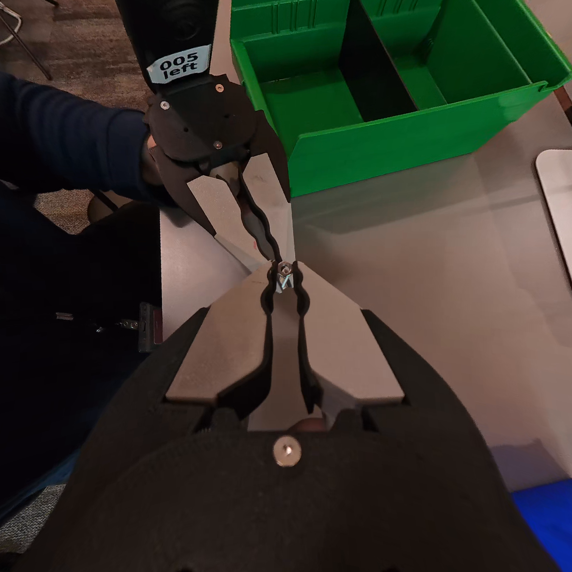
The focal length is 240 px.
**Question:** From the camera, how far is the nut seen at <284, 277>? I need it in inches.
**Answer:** It's 6.2 inches away.

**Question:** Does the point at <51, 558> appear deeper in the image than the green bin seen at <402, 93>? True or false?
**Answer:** False

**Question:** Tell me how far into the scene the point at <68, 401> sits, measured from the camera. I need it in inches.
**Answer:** It's roughly 10.0 inches from the lens.

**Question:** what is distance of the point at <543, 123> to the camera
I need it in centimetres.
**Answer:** Somewhere near 34.5 centimetres.

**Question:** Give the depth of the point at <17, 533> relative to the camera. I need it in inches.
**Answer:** 32.0 inches from the camera.

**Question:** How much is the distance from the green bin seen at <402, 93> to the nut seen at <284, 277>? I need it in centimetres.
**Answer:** Approximately 24.8 centimetres.

